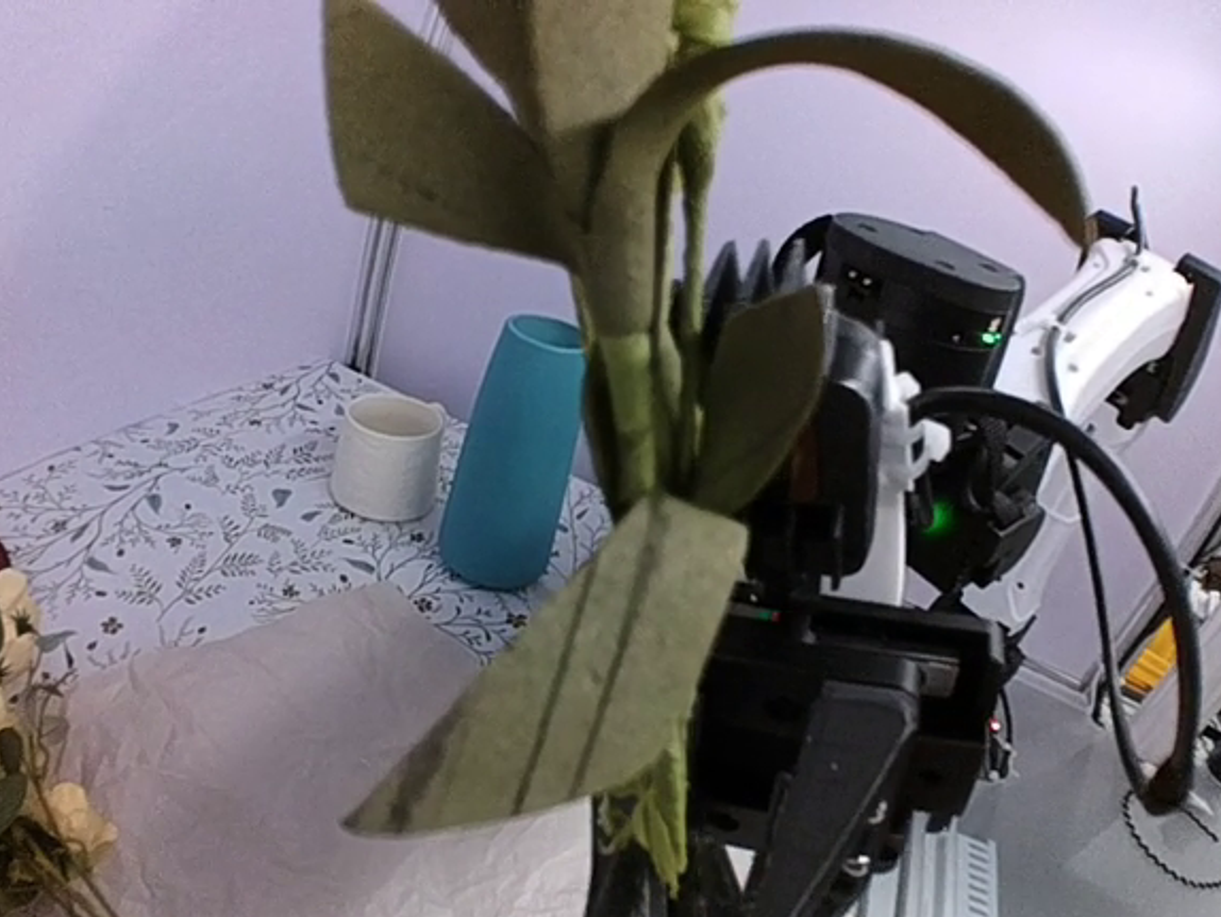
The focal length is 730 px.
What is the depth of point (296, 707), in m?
0.409
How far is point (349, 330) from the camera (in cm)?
87.5
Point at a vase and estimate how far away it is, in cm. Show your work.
Position in the image: (511, 479)
Edge pixels: (483, 587), (550, 318)
Apparent span = sqrt((550 - 483)**2 + (587 - 318)**2) = 277 px
True span ~ 22.2 cm
Depth = focal length * true span / apparent span = 730 * 22.2 / 277 = 58.5 cm
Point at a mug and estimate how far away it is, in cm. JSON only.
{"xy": [388, 452], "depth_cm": 58.0}
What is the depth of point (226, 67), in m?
0.493
